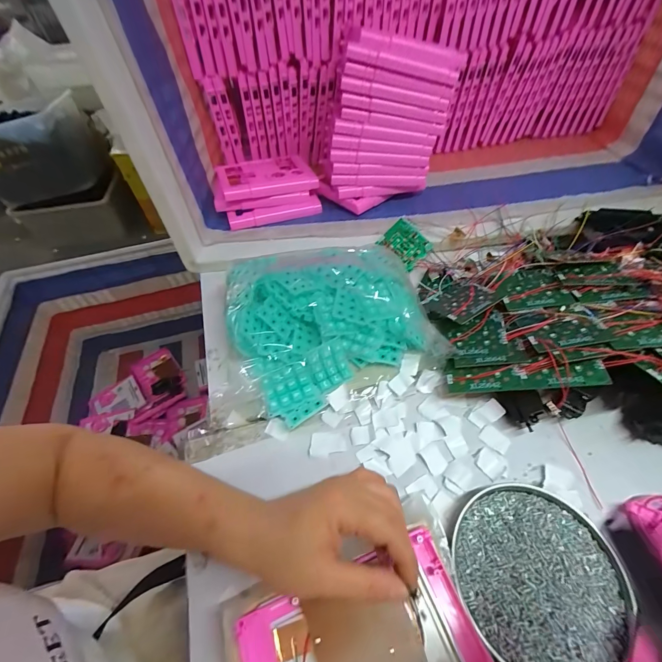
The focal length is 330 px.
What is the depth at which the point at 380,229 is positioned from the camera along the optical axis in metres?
0.537

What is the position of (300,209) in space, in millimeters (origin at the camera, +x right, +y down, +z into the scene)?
(-54, -213, 569)

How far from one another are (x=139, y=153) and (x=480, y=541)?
1.727ft

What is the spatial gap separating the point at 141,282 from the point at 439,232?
92.8 centimetres

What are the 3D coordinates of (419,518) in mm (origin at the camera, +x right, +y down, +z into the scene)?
(78, 165, 288)

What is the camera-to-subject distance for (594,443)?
35.4cm

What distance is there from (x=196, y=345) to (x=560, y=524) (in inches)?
48.53

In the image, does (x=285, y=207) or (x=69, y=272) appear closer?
(x=285, y=207)

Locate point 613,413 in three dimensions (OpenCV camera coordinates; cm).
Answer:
(32.1, 9.3, 37.1)

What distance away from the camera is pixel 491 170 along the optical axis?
0.644m

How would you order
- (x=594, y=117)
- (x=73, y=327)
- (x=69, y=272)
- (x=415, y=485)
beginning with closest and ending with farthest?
1. (x=415, y=485)
2. (x=594, y=117)
3. (x=69, y=272)
4. (x=73, y=327)

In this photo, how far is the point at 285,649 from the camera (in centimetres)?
24.4

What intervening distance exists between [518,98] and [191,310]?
109.5cm

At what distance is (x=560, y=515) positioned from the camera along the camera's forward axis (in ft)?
0.982

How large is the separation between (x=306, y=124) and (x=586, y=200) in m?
0.515

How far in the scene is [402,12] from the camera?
0.520 meters

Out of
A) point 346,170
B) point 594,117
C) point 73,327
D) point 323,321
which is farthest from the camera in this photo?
point 73,327

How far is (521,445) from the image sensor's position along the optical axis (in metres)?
0.354

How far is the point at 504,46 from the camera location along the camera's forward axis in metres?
0.566

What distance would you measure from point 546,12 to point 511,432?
0.679 m

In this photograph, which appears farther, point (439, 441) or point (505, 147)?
point (505, 147)

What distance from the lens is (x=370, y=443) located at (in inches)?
14.10
